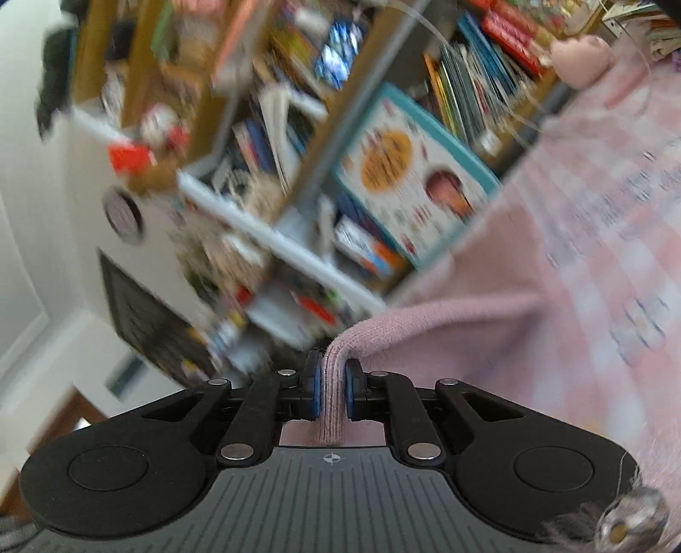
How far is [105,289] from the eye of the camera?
77.15 inches

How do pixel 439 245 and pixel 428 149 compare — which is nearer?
pixel 428 149

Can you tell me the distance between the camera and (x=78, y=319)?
2448 millimetres

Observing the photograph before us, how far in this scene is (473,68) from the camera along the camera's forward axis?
0.438 metres

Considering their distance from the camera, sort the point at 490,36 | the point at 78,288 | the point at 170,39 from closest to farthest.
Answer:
1. the point at 490,36
2. the point at 170,39
3. the point at 78,288

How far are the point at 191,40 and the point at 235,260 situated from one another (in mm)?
573

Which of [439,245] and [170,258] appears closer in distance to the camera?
[439,245]

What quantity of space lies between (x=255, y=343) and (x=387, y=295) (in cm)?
85.7

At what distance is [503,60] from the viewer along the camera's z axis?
1.286ft

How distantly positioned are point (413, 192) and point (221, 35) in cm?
47.8

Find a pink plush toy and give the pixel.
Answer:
(583,58)

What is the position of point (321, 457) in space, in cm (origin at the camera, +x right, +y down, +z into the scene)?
(-0.2, 3.4, 5.7)

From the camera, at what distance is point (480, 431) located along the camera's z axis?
60mm

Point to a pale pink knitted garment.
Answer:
(447, 327)

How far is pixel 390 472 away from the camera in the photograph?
0.170 feet

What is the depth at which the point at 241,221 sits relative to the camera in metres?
0.739

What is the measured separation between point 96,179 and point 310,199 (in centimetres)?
124.4

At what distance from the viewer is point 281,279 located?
118.2cm

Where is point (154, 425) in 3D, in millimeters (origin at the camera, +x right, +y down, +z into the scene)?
(-41, 33, 61)
